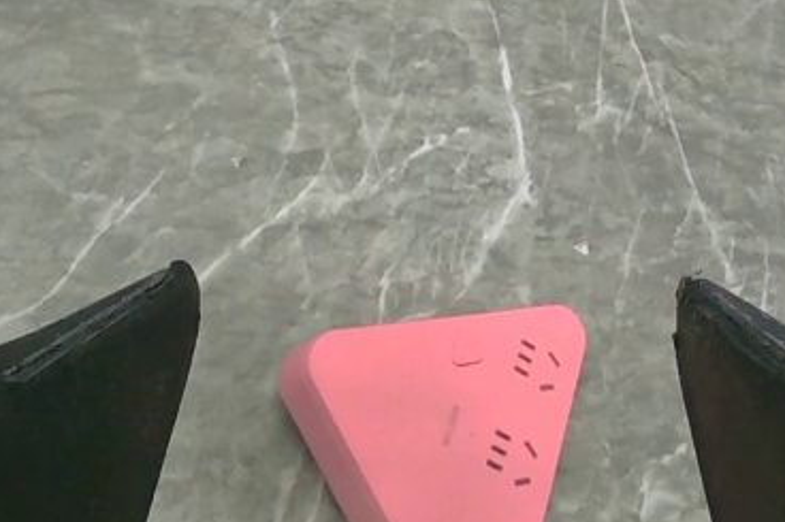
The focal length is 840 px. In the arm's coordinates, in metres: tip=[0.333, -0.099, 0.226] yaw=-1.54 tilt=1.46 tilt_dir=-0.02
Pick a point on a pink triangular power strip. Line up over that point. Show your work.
Pink triangular power strip: pixel (434, 420)
Spot straight below the gripper: (235, 518)
Gap right in the picture ≈ 0.063 m
Gap up in the picture ≈ 0.034 m
Picture right, in the arm's axes = (cos(yaw), sin(yaw)) = (cos(-1.54), sin(-1.54)) = (0.031, -1.000)
Picture up, in the arm's axes = (-sin(yaw), cos(yaw)) = (1.000, 0.031)
Move = gap right × picture right + gap up × picture up = 0.063 × (0.031, -1.000) + 0.034 × (1.000, 0.031) = (0.036, -0.062) m
New position = tip + move = (0.333, -0.099) + (0.036, -0.062) = (0.369, -0.161) m
Length of the move = √(0.036² + (-0.062)²) = 0.072 m
Lined up before the move (within 0.02 m)? 0.072 ≥ 0.02, so no
